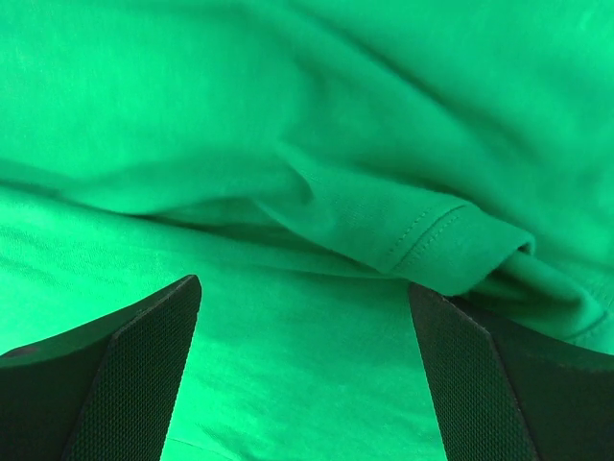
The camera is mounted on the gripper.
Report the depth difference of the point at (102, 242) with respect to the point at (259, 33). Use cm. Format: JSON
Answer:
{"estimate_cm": 4.6}
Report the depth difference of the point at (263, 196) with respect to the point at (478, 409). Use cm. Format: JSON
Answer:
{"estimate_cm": 6.6}
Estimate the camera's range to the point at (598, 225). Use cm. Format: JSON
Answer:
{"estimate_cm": 13.1}
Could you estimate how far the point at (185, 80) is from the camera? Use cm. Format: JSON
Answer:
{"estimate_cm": 14.9}
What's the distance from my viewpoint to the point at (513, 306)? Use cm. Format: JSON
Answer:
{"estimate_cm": 12.5}
